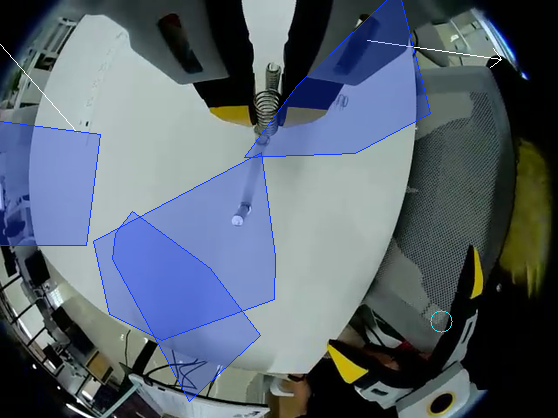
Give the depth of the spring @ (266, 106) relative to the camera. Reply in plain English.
Estimated at 9.7 centimetres.
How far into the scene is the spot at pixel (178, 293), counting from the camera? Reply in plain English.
The camera is 26.0 centimetres from the spot at pixel (178, 293).
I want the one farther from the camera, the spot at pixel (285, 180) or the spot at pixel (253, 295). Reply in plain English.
the spot at pixel (253, 295)
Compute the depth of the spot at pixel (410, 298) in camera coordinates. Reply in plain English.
Roughly 19.8 centimetres from the viewpoint.
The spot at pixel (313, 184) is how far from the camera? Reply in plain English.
The spot at pixel (313, 184) sits about 22.4 centimetres away.
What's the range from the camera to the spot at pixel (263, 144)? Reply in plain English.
The spot at pixel (263, 144) sits about 21.3 centimetres away.
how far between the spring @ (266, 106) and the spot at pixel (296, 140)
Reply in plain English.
I get 12.3 centimetres.
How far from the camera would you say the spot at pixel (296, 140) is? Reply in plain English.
Maybe 21.3 centimetres.
